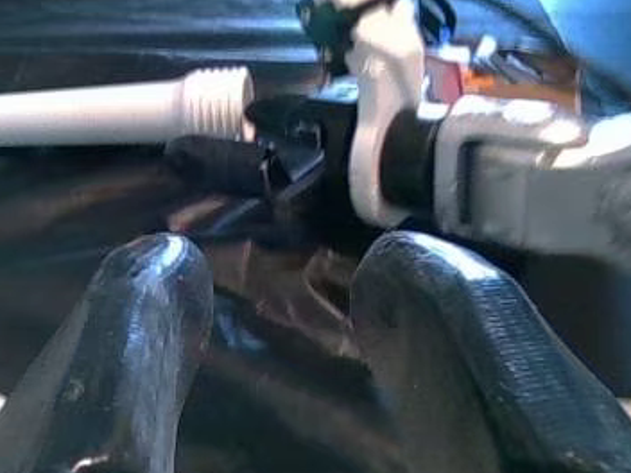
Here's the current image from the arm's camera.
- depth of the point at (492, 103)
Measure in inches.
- 13.6 inches.
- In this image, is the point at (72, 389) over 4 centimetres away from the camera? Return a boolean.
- True
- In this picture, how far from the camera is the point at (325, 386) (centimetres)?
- 33.0 centimetres.
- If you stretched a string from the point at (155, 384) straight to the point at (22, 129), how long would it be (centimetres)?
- 47.2 centimetres.
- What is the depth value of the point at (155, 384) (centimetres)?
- 7.1 centimetres.
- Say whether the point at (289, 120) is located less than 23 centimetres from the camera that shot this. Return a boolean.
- False
